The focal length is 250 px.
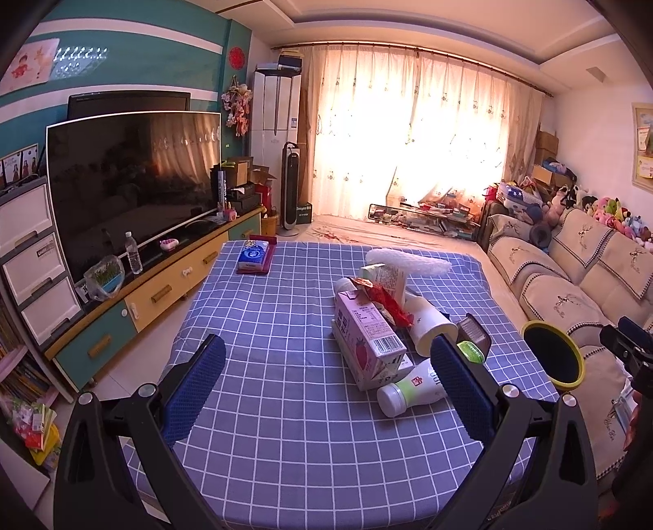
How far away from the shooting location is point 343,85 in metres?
2.328

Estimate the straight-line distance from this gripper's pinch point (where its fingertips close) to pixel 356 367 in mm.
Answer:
211

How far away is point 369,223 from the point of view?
2.643 meters

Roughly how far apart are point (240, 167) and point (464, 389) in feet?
7.209

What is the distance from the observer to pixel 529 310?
3.881 ft

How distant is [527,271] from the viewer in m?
1.347

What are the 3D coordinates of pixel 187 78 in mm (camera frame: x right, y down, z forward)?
(-1111, -1551, 1372)

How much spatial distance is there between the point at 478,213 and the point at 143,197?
10.631 feet

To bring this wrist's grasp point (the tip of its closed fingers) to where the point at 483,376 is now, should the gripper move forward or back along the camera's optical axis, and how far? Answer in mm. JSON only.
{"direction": "back", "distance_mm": 62}

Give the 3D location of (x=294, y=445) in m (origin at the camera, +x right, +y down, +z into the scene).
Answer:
(-0.034, 0.198, 0.229)

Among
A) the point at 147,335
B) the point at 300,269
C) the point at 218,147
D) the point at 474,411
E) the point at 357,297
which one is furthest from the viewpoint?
the point at 218,147

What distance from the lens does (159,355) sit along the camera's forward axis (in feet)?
3.676

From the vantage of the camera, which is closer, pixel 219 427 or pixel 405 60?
pixel 219 427

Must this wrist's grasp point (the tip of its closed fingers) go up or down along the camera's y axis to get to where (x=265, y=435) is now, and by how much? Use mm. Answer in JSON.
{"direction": "down", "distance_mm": 156}

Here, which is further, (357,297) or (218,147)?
(218,147)

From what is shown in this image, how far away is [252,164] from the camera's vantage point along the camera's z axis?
216.9cm

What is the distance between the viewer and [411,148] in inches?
98.66

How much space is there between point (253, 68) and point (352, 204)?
6.575 feet

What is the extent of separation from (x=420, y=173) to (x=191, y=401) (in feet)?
9.932

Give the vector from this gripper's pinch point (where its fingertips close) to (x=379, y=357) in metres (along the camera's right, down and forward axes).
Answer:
(0.062, 0.065, 0.135)

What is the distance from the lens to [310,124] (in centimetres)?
262.8

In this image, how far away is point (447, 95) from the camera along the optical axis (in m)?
2.072

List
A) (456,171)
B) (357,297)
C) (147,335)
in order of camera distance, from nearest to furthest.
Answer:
(357,297) < (147,335) < (456,171)

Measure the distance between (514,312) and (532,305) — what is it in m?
0.148

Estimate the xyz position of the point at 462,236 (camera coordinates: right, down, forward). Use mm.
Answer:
(1491, -352, 2411)

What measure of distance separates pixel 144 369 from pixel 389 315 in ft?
4.401

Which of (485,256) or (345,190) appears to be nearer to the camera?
(485,256)
